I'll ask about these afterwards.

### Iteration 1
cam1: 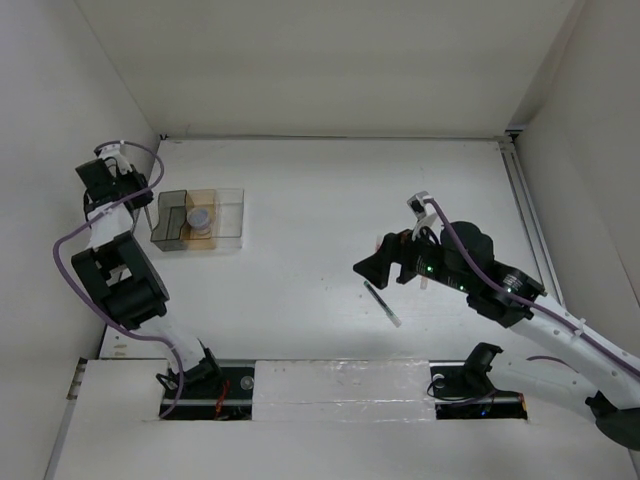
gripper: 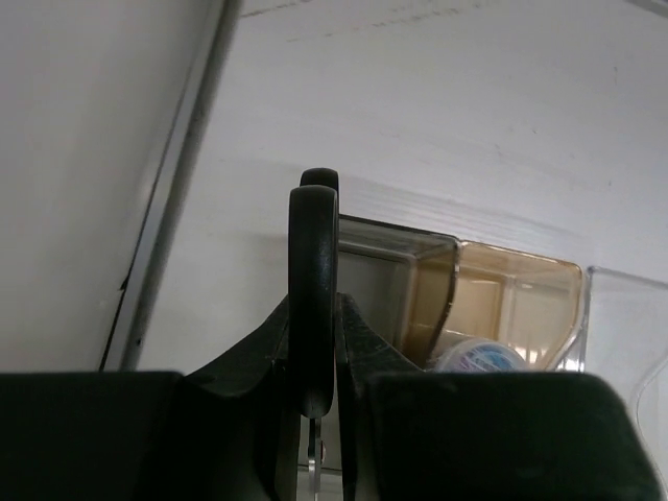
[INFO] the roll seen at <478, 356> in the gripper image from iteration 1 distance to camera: 0.232 meters.

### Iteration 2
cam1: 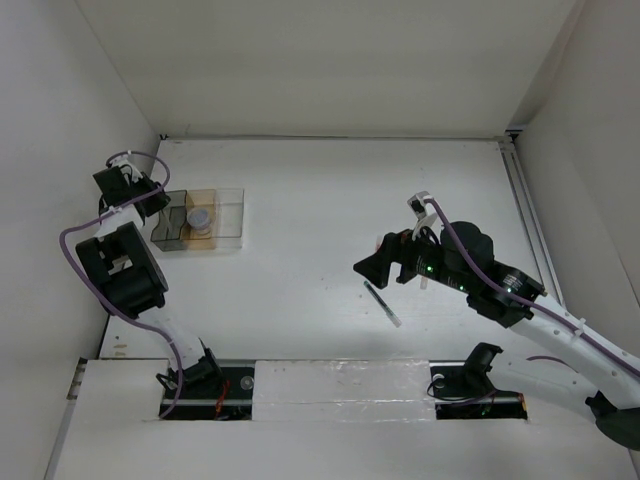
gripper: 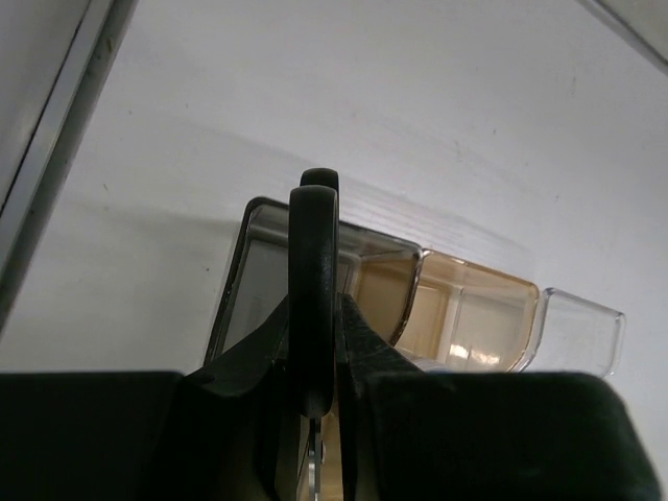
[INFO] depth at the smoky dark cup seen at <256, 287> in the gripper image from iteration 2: 0.222 meters.

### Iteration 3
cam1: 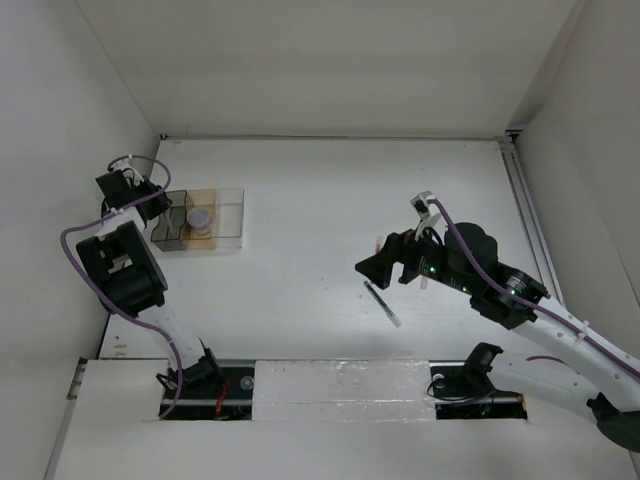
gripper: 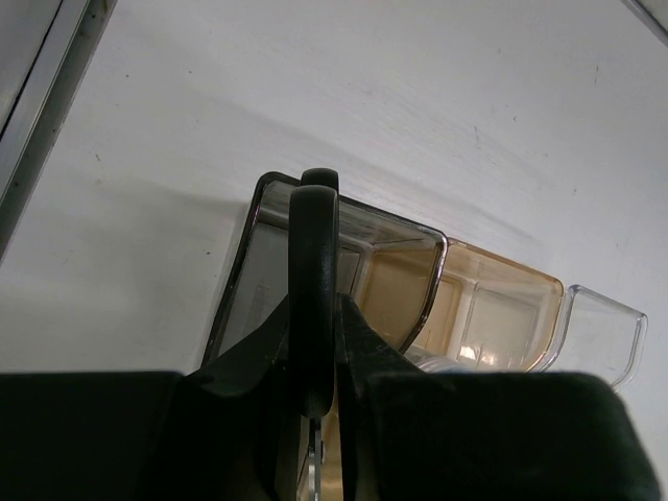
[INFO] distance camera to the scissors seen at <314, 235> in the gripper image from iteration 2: 0.099 meters.
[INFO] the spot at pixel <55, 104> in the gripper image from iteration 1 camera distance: 0.231 meters.
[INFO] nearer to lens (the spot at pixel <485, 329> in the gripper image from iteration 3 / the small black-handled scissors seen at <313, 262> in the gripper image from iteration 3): The small black-handled scissors seen at <313, 262> in the gripper image from iteration 3.
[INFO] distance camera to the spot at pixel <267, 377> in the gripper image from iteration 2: 0.074 meters.
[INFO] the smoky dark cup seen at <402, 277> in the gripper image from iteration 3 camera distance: 0.197 meters.
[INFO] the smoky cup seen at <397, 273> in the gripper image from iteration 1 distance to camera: 0.277 meters.
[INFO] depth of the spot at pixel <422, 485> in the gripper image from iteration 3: 0.029 meters.
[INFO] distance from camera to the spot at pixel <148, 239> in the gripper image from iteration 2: 0.202 meters.
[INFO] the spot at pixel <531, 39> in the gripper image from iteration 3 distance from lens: 0.278 meters.
